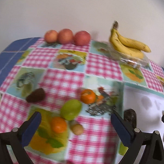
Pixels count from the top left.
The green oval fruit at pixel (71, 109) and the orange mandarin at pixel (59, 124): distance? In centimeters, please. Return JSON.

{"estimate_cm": 3.8}

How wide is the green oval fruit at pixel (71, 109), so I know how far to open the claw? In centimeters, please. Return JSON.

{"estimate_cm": 3.7}

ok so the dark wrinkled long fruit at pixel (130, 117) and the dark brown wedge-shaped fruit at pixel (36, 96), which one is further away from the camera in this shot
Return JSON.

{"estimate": "dark brown wedge-shaped fruit"}

